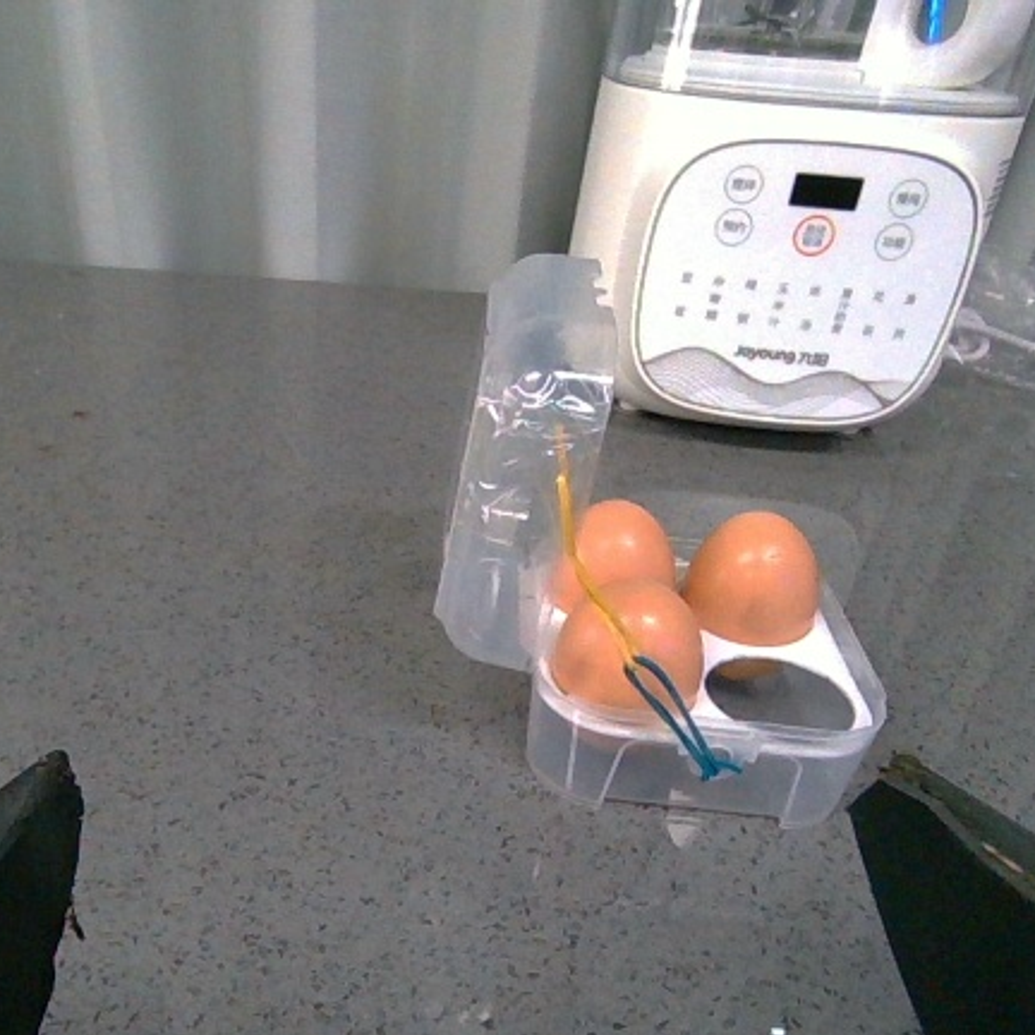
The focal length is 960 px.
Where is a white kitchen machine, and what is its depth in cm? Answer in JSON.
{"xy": [796, 161], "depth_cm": 44.2}
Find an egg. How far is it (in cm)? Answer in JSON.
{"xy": [588, 657], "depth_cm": 27.4}
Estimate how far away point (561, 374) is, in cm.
23.6
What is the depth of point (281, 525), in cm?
42.5
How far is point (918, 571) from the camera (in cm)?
42.4
